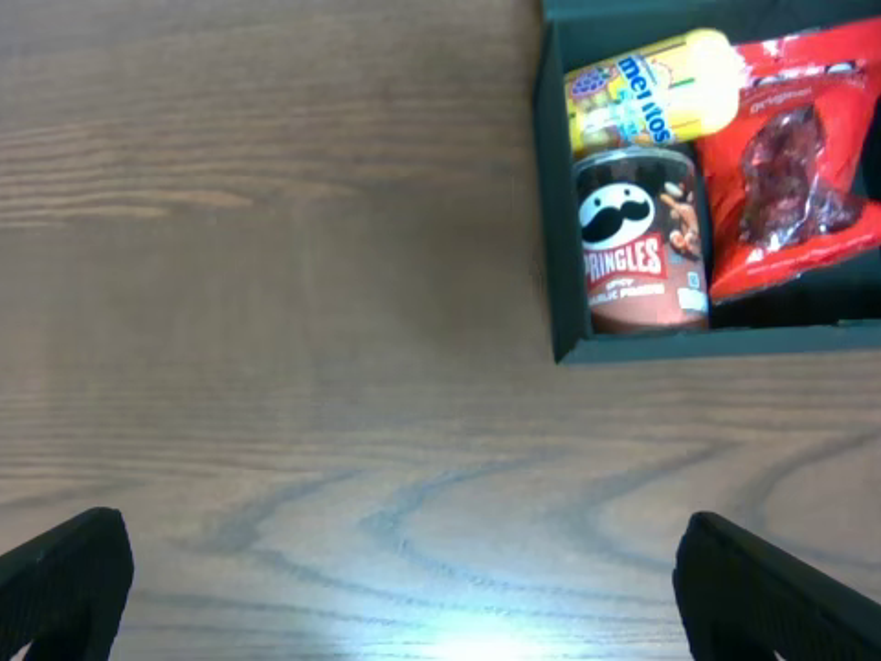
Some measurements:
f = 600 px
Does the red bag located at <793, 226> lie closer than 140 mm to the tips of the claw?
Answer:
No.
